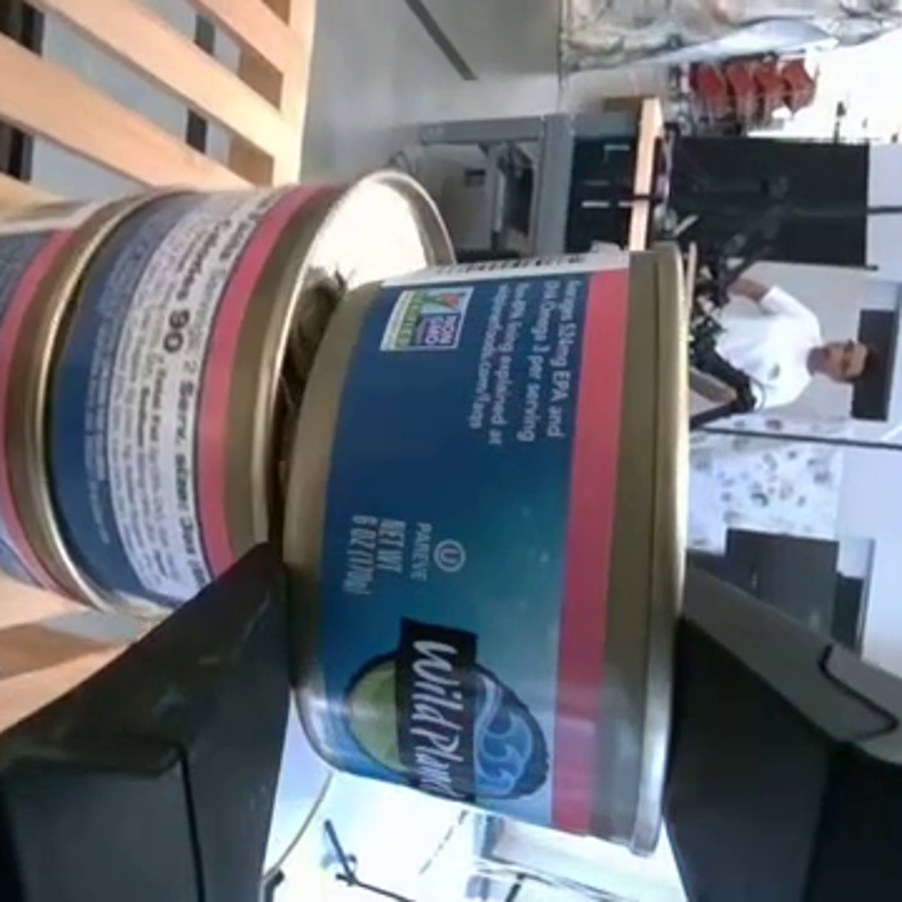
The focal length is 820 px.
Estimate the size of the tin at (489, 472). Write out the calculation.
True span ≈ 6.5 cm
Opposite edges: (464, 799), (505, 264)
Span in the image = √((505 − 464)² + (799 − 264)²) = 537 px
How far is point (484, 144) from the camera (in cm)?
289.9
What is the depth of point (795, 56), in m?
3.745
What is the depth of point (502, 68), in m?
3.564
